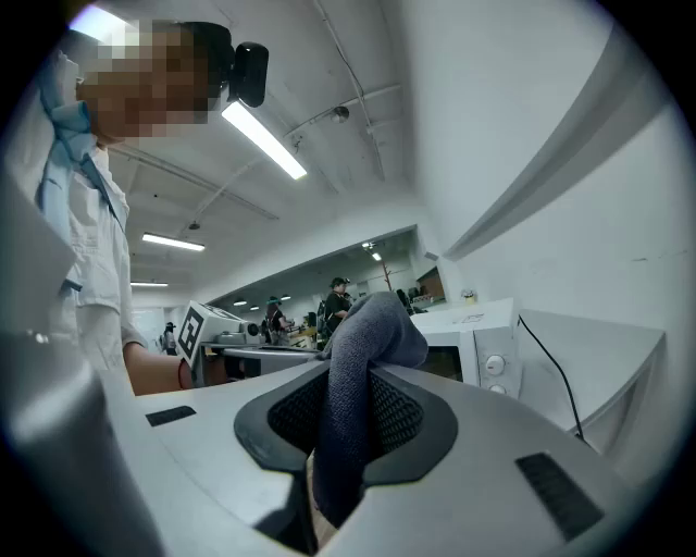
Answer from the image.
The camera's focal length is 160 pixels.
Operator: quick check: the point at column 263, row 176 or the point at column 332, row 190 closer to cam?
Robot: point at column 263, row 176
Operator: the point at column 375, row 171 or the point at column 423, row 187 nearer to camera
Robot: point at column 423, row 187
Operator: At what distance from the camera does the point at column 327, row 206 appear? Give it in m. Digits only.
Robot: 3.03
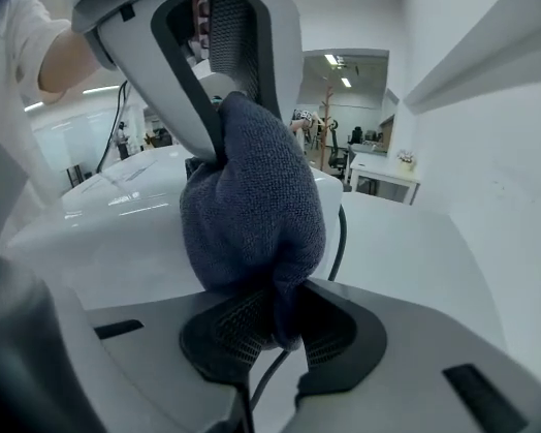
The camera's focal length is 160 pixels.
Operator: quick check: the point at column 423, row 138 or the point at column 411, row 124 closer to cam?
Robot: point at column 423, row 138
Operator: the point at column 357, row 206 or the point at column 356, row 235 nearer to camera
Robot: point at column 356, row 235
Operator: At what distance from the camera does the point at column 375, row 171 appear? Give it in m. Digits only.
Robot: 1.05
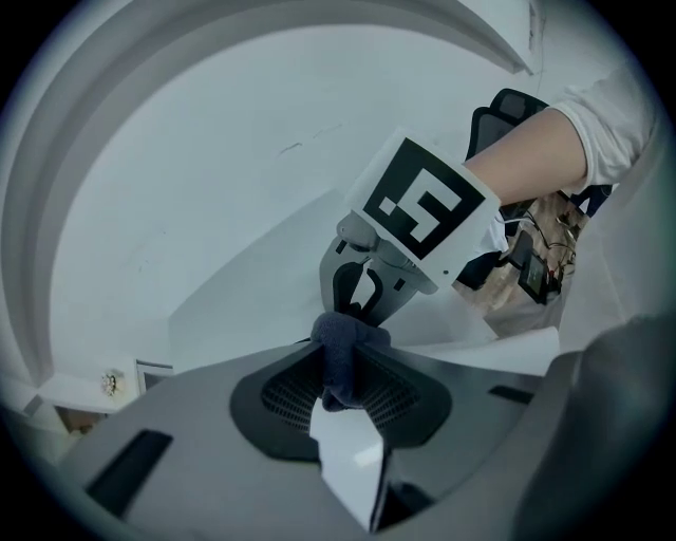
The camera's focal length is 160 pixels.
Operator: quick check: the point at column 304, row 192 or the point at column 317, row 156 closer to cam?
Robot: point at column 317, row 156
Operator: the point at column 362, row 240 or the point at column 243, row 201 nearer to camera
Robot: point at column 362, row 240
Operator: At what distance from the camera does the point at column 399, row 159 appear? Give it in m. Digits only.
Robot: 0.07
